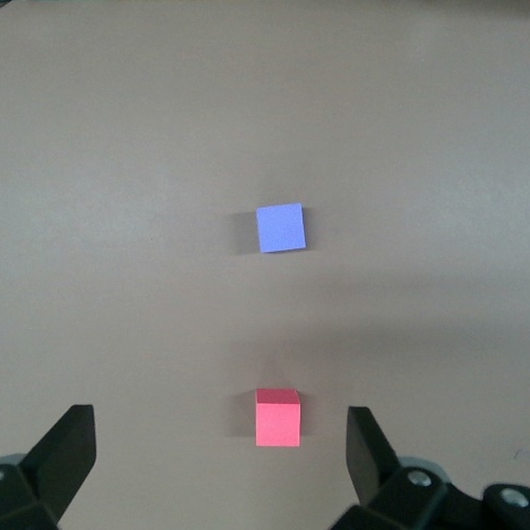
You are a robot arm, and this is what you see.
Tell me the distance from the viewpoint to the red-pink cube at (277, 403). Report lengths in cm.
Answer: 60.0 cm
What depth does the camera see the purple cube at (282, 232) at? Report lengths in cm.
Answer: 57.9 cm
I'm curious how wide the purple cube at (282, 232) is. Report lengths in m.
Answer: 0.060 m
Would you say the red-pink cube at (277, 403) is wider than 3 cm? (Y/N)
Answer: Y
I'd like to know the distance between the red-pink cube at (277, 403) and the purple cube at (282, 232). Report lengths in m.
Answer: 0.239 m
